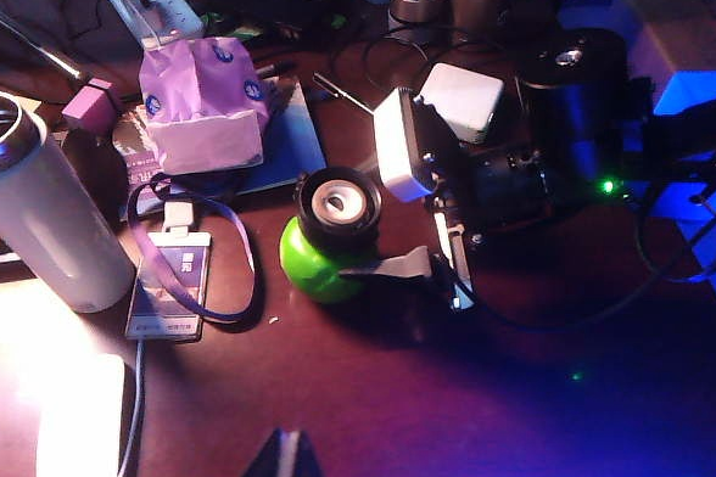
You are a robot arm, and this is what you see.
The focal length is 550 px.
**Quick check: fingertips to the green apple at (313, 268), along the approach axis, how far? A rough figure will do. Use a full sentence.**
The approach depth from the fingertips to the green apple at (313, 268) is about 0.29 m.

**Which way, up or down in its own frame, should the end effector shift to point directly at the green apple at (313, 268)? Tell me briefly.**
Go down.

